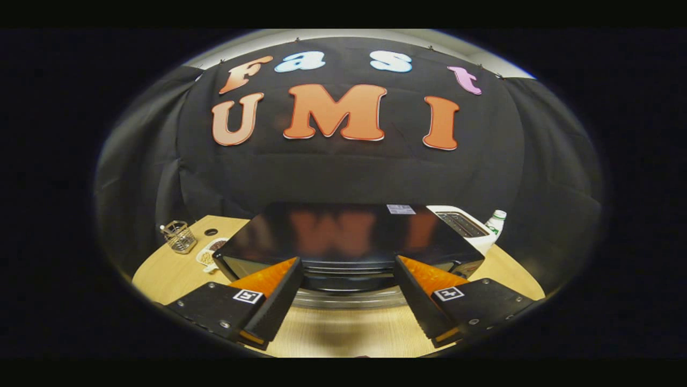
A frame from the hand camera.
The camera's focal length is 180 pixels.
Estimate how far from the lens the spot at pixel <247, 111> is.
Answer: The depth is 56.0cm.
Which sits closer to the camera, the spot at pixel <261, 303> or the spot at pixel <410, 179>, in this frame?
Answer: the spot at pixel <261, 303>
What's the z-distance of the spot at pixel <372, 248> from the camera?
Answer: 21.9cm, roughly.
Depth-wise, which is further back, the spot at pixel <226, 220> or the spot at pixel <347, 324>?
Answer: The spot at pixel <226, 220> is further away.
